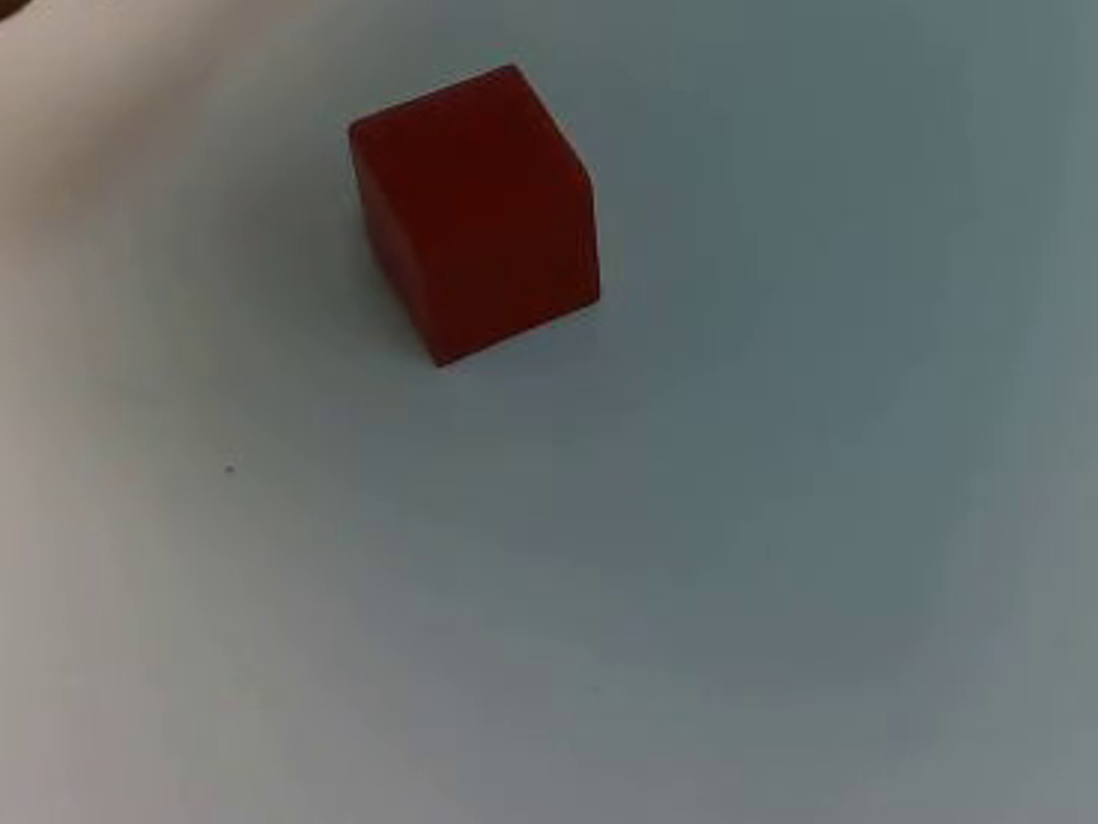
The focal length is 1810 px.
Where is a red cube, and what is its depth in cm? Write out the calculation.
Pixel: (478, 201)
Endpoints: (432, 93), (527, 325)
Size in pixels = √((527 − 432)² + (325 − 93)²) = 251 px
Actual size ≈ 6.7 cm
Depth = focal length × actual size ÷ size in pixels = 1810 × 6.7 ÷ 251 = 48.3 cm
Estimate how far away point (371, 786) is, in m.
0.411
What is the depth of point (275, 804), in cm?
40.8
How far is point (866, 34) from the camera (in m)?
0.580
